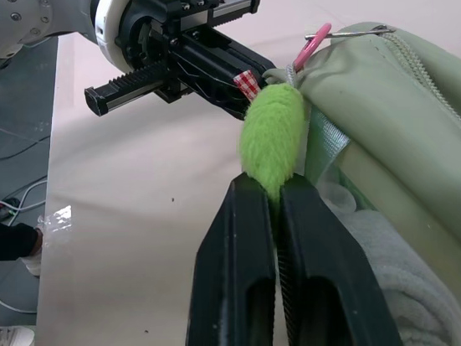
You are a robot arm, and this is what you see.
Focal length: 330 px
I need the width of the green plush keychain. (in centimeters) 1.7
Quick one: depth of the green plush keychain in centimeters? 8.9
